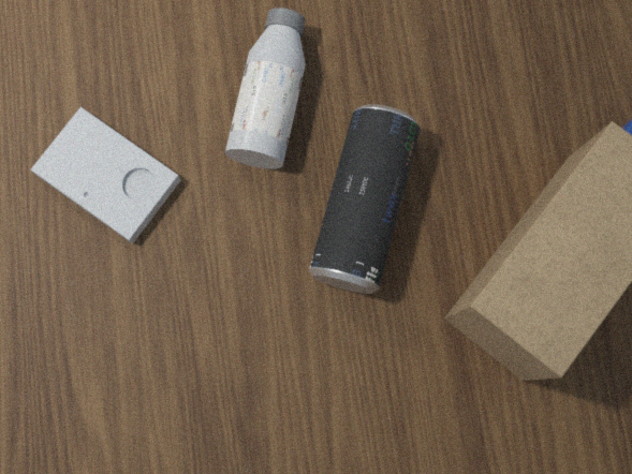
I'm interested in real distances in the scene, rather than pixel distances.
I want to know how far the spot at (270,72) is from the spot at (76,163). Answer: 16.4 cm.
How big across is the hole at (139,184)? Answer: 2.6 cm.
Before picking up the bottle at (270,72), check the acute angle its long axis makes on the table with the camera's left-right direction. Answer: 78 degrees.
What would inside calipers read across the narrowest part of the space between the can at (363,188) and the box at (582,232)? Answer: 5.5 cm.
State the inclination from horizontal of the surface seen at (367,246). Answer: 20 degrees.
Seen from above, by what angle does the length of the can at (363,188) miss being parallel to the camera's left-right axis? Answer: 75 degrees.
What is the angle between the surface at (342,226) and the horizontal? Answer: 26 degrees.
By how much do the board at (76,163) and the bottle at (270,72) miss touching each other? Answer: 3.9 cm.
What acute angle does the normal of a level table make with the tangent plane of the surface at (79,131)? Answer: 90 degrees.
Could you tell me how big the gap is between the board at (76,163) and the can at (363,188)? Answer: 11.6 cm.
